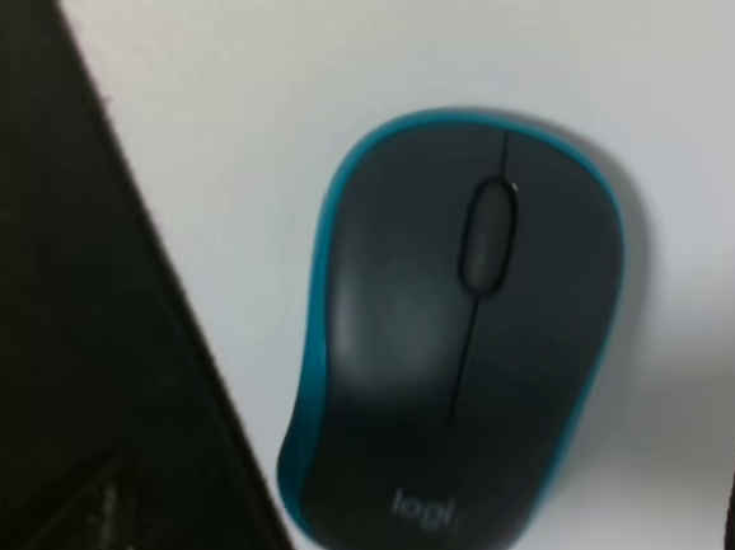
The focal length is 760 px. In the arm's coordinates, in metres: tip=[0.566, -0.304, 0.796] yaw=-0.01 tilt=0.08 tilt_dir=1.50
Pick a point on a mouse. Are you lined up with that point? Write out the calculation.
Mouse: pixel (467, 267)
Spot straight below the gripper: (430, 458)
Offset right in the picture ≈ 0.007 m
Offset up in the picture ≈ 0.032 m
Picture right, in the arm's axes = (cos(yaw), sin(yaw)) = (cos(-0.01), sin(-0.01)) = (1.000, -0.010)
Picture up, in the arm's axes = (-sin(yaw), cos(yaw)) = (0.010, 1.000)
Move = offset right * picture right + offset up * picture up = 0.007 * (1.000, -0.010) + 0.032 * (0.010, 1.000) = (0.007, 0.032) m
Goal = tip + move = (0.566, -0.304) + (0.007, 0.032) = (0.573, -0.272) m
Length of the move = sqrt(0.007^2 + 0.032^2) = 0.033 m
Lined up (within 0.02 m)? 0.033 >= 0.02, so no
